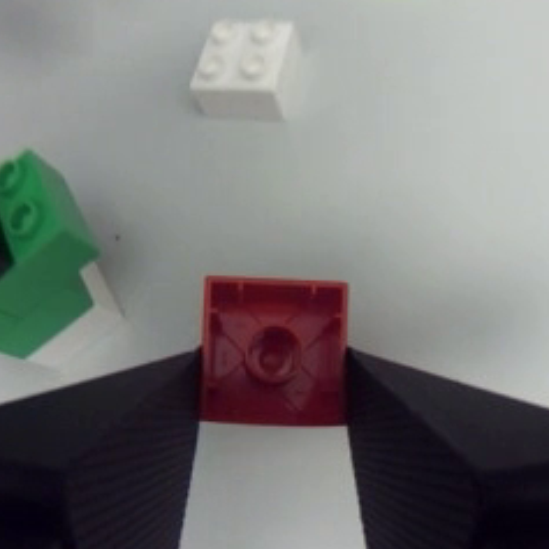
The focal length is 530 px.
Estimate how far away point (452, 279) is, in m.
0.15
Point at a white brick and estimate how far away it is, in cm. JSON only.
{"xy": [251, 47], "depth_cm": 17.7}
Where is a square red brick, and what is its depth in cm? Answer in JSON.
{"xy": [272, 320], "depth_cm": 11.6}
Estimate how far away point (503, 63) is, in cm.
17.4
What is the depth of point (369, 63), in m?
0.19
